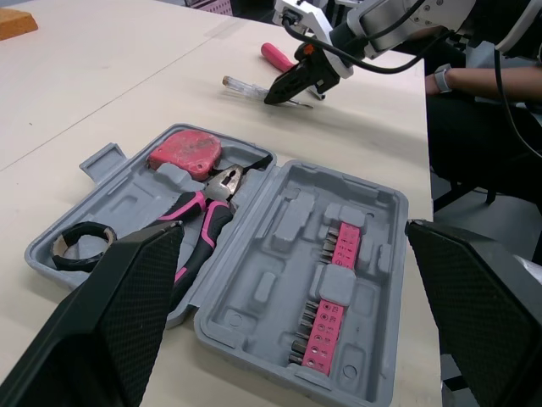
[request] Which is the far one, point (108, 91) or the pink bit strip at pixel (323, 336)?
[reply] point (108, 91)
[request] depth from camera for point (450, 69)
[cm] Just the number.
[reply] 86.5
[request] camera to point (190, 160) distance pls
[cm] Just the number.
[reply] 31.0
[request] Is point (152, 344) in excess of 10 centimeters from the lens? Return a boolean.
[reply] False
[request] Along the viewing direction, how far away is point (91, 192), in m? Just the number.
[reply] 0.264
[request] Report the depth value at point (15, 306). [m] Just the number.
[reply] 0.215
